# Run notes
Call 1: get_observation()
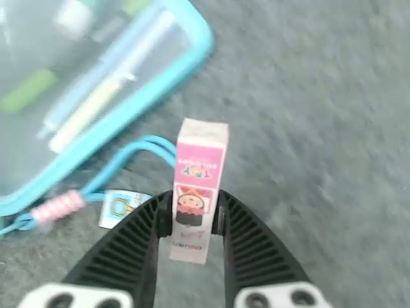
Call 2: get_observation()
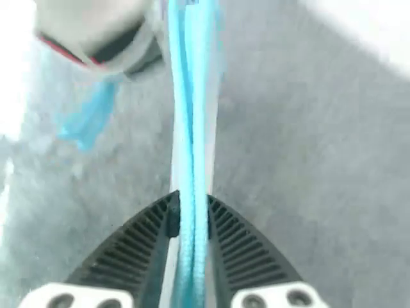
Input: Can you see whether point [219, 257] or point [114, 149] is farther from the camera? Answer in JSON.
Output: {"estimate": "point [114, 149]"}
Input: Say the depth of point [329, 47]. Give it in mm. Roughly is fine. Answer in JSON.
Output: {"estimate_mm": 407}
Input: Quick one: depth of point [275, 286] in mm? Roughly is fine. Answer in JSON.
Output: {"estimate_mm": 78}
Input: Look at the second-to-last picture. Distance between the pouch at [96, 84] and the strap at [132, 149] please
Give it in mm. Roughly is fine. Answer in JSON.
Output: {"estimate_mm": 59}
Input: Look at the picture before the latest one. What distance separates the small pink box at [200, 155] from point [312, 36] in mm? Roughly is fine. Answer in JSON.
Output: {"estimate_mm": 227}
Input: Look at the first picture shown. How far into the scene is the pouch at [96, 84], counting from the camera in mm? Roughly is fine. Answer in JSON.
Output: {"estimate_mm": 223}
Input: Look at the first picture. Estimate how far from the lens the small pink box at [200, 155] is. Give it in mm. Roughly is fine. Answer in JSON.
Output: {"estimate_mm": 102}
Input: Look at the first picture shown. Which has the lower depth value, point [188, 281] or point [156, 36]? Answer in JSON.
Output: {"estimate": "point [188, 281]"}
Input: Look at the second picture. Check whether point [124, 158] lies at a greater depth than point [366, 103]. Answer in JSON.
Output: {"estimate": false}
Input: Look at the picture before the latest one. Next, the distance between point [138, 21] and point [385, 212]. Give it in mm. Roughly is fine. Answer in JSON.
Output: {"estimate_mm": 266}
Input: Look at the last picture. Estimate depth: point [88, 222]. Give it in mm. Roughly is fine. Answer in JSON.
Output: {"estimate_mm": 281}
